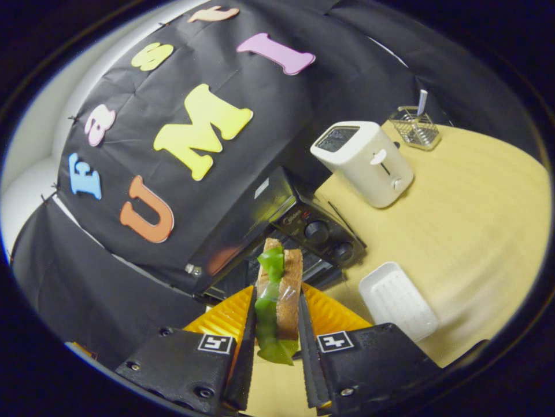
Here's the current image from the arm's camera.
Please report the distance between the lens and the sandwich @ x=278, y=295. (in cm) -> 11.2 centimeters
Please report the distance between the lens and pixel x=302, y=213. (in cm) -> 26.0 centimeters
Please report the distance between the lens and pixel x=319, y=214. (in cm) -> 26.6 centimeters
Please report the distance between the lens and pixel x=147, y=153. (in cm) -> 61.9 centimeters
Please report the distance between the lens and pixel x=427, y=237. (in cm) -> 23.1 centimeters
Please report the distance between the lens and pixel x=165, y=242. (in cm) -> 78.6 centimeters
